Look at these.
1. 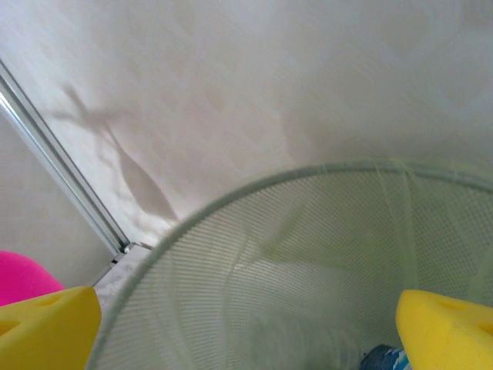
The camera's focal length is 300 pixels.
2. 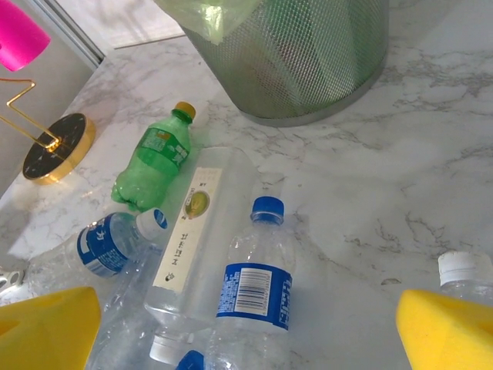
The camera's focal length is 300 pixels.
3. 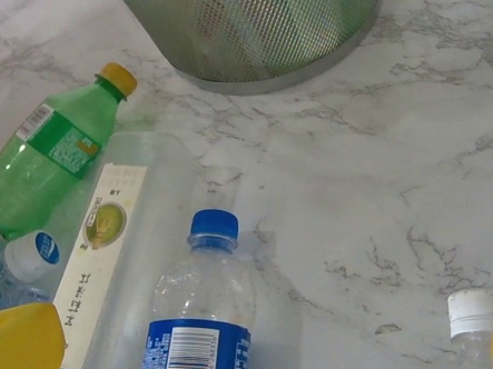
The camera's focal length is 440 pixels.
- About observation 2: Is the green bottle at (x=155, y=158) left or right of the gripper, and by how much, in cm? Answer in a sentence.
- Taken left-right from the claw, the green bottle at (x=155, y=158) is located 11.3 cm to the left.
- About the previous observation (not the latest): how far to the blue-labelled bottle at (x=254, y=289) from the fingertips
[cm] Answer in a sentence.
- Distance from the claw tips to the blue-labelled bottle at (x=254, y=289) is estimated at 14.0 cm.
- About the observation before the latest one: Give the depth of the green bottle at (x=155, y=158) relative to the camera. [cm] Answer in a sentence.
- In camera coordinates, the green bottle at (x=155, y=158) has a depth of 36.4 cm.
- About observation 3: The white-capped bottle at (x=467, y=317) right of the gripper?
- Yep
